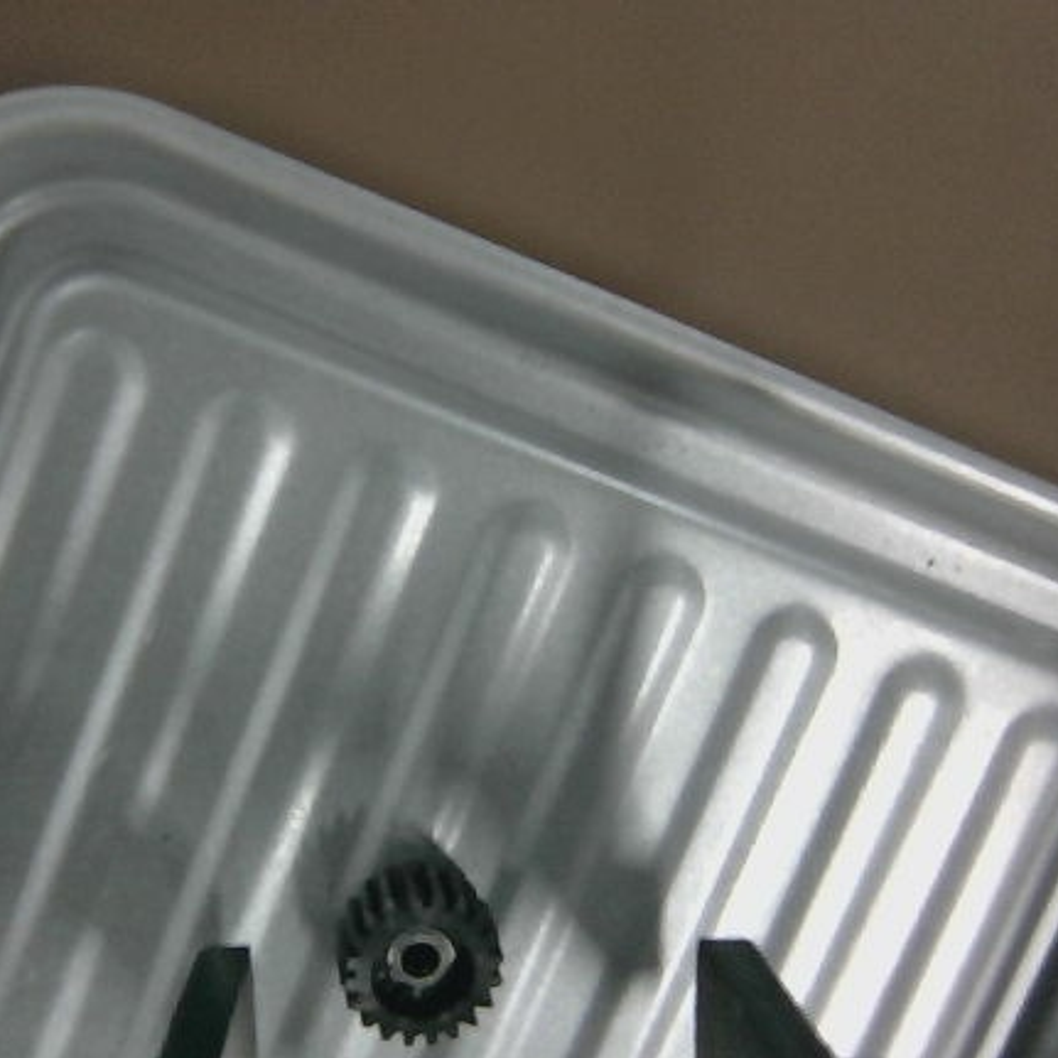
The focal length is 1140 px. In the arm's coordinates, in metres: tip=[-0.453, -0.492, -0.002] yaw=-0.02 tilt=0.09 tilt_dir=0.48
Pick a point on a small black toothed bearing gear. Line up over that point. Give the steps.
Small black toothed bearing gear: pixel (418, 934)
Where the gripper would land: (471, 1000)
Gap right in the image ≈ -0.007 m
Gap up in the image ≈ 0.012 m
Image right, in the arm's axes = (cos(yaw), sin(yaw)) = (cos(-0.02), sin(-0.02)) = (1.000, -0.020)
Image up, in the arm's axes = (-sin(yaw), cos(yaw)) = (0.020, 1.000)
Move = gap right × image right + gap up × image up = -0.007 × (1.000, -0.020) + 0.012 × (0.020, 1.000) = (-0.007, 0.012) m
New position = tip + move = (-0.453, -0.492) + (-0.007, 0.012) = (-0.460, -0.480) m
Length of the move = √((-0.007)² + 0.012²) = 0.014 m
Lined up before moving (within 0.02 m)? 0.014 < 0.02, so yes
